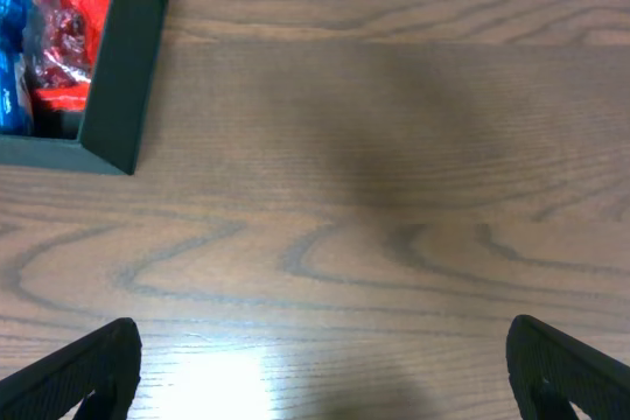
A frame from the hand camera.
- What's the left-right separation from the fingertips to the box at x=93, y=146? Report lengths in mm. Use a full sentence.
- Laterally, the box at x=93, y=146 lies away from the gripper tips by 162 mm to the left.
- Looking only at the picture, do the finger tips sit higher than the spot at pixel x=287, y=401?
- Yes.
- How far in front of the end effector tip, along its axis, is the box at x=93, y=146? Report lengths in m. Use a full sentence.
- Along the tool axis, the box at x=93, y=146 sits beyond the tool tip by 0.19 m.
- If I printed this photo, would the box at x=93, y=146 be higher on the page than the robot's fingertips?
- Yes.
